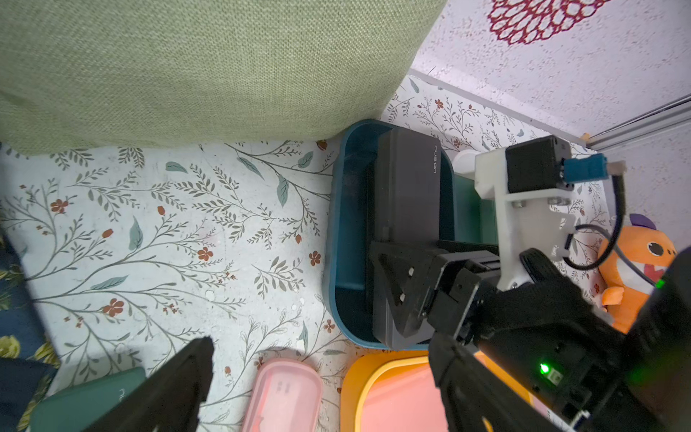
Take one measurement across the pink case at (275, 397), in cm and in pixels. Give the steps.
Actual size ≈ 7.4 cm
Edges: (252, 392), (319, 407)
Size in the image = √((319 - 252)² + (407 - 392)²) = 69 px
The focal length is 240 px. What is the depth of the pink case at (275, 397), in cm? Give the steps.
Depth = focal length × actual size / size in the image = 240 × 7.4 / 69 = 25.7 cm
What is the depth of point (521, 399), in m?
0.056
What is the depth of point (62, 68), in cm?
14.2
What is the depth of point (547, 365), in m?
0.127
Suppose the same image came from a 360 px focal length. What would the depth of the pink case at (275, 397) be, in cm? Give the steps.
Depth = focal length × actual size / size in the image = 360 × 7.4 / 69 = 38.6 cm
